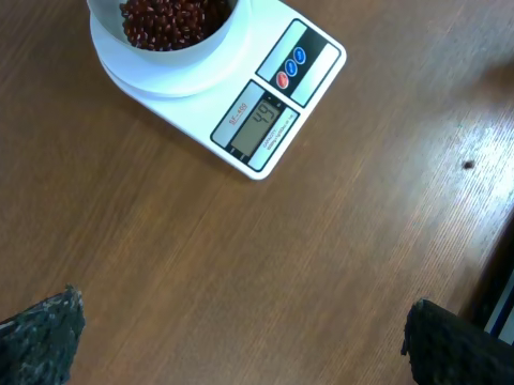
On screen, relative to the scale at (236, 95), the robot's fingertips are lower.
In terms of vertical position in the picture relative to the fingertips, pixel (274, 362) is further down.
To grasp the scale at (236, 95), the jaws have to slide left.
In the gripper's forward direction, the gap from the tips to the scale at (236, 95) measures 25 centimeters.
